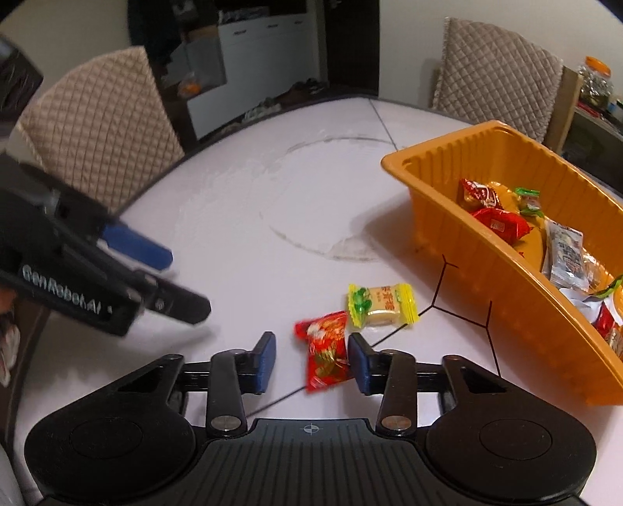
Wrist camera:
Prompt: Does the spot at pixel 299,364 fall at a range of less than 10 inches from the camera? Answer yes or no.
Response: Yes.

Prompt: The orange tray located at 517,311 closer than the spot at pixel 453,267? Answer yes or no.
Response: Yes.

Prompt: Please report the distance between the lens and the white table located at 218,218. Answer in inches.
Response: The camera is separated from the white table located at 218,218 by 10.4 inches.

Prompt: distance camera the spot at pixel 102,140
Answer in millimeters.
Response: From the viewpoint of this photo, the spot at pixel 102,140 is 628 millimeters away.

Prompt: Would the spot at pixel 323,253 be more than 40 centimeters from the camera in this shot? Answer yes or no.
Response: No.

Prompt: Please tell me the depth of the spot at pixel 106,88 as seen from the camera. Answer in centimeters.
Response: The spot at pixel 106,88 sits 55.9 centimeters from the camera.

